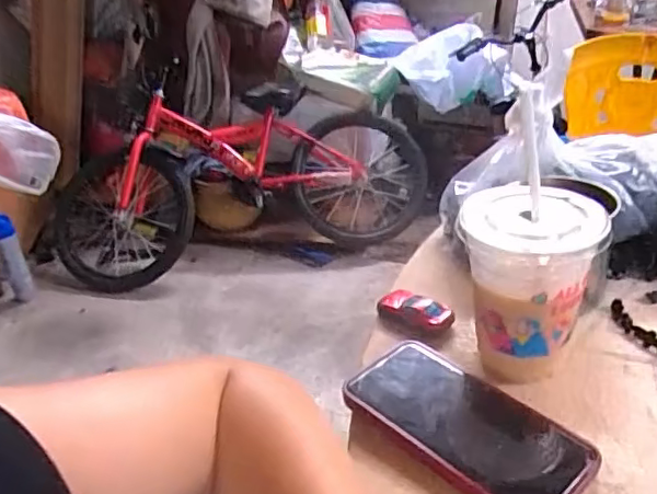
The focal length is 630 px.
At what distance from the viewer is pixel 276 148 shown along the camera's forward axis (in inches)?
81.58

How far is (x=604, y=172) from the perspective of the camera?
54.5cm

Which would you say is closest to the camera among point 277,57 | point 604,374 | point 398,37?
point 604,374

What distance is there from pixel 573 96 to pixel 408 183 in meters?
0.692

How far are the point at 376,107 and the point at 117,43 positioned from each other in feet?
2.822

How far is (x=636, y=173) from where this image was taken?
0.534 meters

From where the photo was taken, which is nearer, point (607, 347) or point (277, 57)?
point (607, 347)

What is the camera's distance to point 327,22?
213.0 centimetres

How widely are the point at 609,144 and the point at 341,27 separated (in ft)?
5.825

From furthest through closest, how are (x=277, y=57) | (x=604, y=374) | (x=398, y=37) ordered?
(x=398, y=37)
(x=277, y=57)
(x=604, y=374)

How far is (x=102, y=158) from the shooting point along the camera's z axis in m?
2.075

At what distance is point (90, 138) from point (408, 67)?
1.098 meters

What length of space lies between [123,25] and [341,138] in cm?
74.6

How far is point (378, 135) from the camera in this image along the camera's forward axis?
6.949 ft

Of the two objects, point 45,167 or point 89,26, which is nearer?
point 45,167

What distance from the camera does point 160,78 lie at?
202.8cm

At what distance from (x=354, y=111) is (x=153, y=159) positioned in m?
0.668

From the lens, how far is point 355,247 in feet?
6.799

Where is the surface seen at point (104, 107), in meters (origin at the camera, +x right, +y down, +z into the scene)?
(-0.730, -0.454, 2.103)

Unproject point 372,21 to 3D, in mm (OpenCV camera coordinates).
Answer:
(162, -817, 2282)

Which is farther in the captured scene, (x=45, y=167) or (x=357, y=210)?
(x=357, y=210)

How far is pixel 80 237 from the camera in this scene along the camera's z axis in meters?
2.075

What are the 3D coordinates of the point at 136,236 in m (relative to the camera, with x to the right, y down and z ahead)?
(-0.610, -0.034, 2.033)
